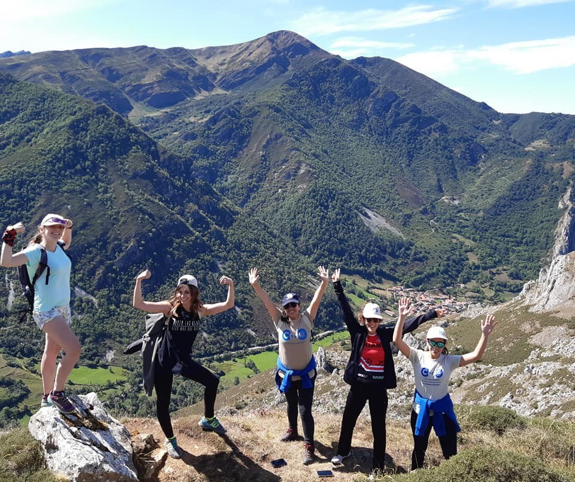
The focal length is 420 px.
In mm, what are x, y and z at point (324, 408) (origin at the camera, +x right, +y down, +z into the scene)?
(3420, 15323, 38219)

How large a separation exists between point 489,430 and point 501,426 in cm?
52

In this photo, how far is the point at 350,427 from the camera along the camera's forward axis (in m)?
9.04

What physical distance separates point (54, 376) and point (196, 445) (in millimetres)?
3526

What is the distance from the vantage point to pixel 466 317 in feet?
253

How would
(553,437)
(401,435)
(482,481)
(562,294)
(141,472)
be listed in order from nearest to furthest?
1. (482,481)
2. (141,472)
3. (553,437)
4. (401,435)
5. (562,294)

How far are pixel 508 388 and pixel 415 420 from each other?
33.7m

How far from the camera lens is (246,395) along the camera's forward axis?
2231 inches

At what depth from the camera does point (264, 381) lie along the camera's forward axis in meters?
64.6

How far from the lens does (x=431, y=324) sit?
7456 centimetres

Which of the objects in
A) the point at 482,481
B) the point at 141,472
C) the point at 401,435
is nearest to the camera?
the point at 482,481

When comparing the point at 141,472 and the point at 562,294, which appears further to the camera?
the point at 562,294

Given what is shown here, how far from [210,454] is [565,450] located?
8.05 m

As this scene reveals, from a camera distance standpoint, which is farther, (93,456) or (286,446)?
(286,446)

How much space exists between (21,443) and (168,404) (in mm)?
2682

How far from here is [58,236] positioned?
7.70m

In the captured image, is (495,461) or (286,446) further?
(286,446)

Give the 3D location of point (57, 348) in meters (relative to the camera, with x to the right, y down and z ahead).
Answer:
(-4.29, 2.01, 7.80)

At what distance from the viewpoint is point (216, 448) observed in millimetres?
9586

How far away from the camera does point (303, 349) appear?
8.98 m

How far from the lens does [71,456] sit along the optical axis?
23.6 feet

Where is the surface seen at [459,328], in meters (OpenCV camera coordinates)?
(26.45, 13.43, 64.25)

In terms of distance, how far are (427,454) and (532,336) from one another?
50.0 m
